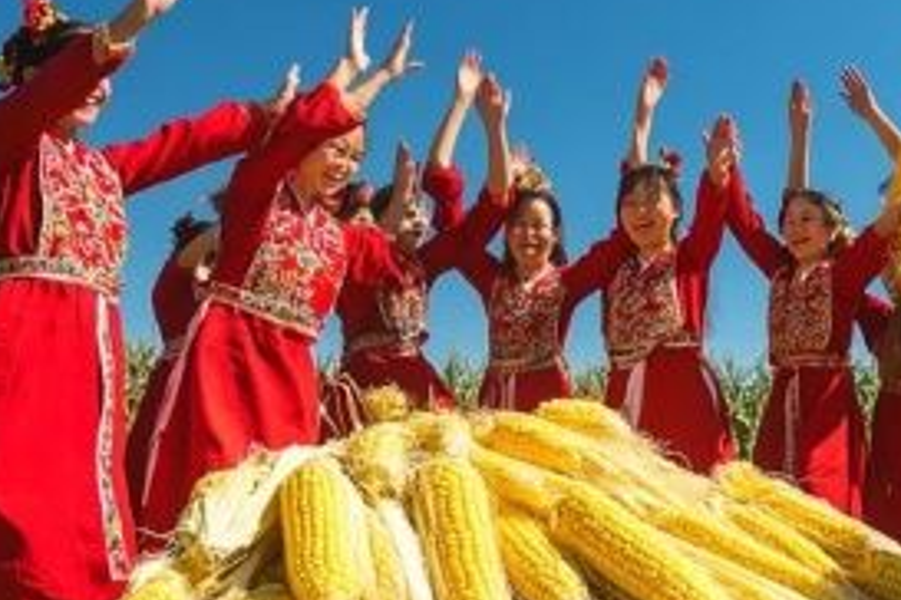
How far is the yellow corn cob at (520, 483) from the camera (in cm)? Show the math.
Opposite edges: (470, 458), (558, 499)
Actual size ≈ 25.2 cm
Size in pixels = √((558 - 470)² + (499 - 458)²) = 97 px
Focal length ≈ 1550 px
Depth = focal length × actual size / size in pixels = 1550 × 25.2 / 97 = 402.7 cm
